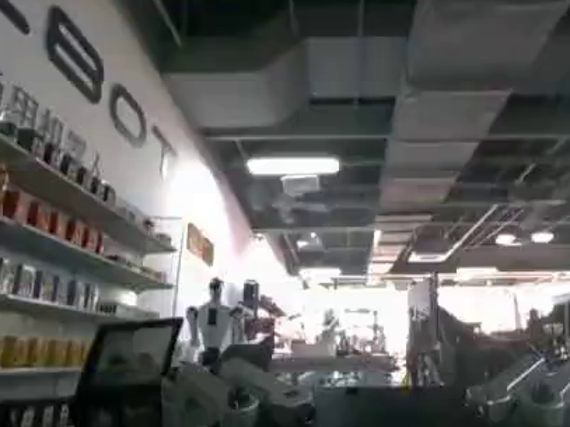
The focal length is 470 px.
Which would the camera see as farther away: the surface at (556,108) or the surface at (436,37)?
=> the surface at (556,108)
how far is it the surface at (405,88) to the surface at (511,202)
A rough figure will do. Spell it out.
=> thirty-five centimetres
Estimate the camera's range to the surface at (405,88). A rough figure will do. Spell it out.
=> thirty-eight centimetres
From this vantage point, how far off is the surface at (128,55)? A rough figure will do. Spell it out.
=> thirty-eight centimetres
Find the depth of the surface at (174,128). A rough figure will do. Spell it out.
=> forty-eight centimetres
Depth estimate for the surface at (511,202), please. A rough figure will do. Spell it out.
=> sixty-three centimetres
Give me the range from the camera to the surface at (334,251). A rough figure will do. Spell it out.
=> seventy-two centimetres
